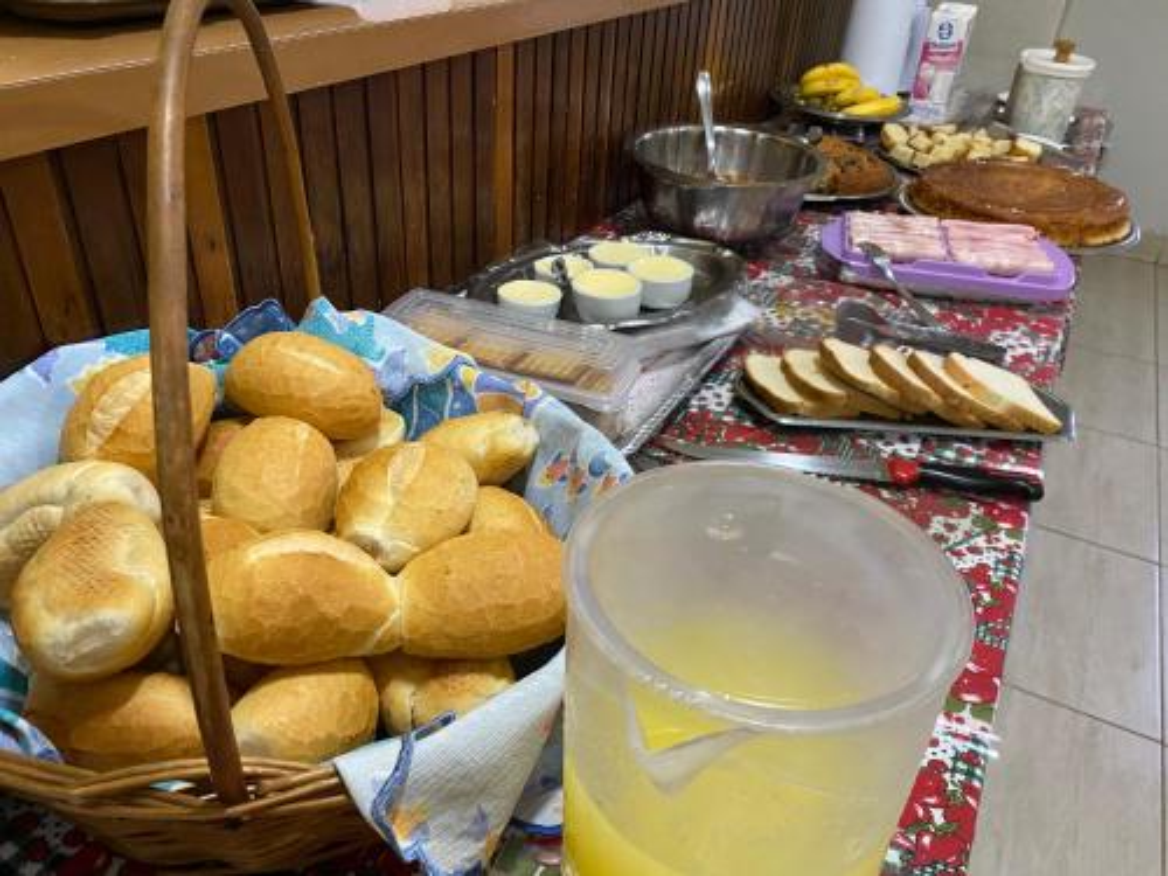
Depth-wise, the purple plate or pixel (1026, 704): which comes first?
purple plate
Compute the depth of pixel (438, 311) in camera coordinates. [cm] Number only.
106.8
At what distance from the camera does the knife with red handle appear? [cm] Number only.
97.7
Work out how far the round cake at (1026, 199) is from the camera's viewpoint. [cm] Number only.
155.1
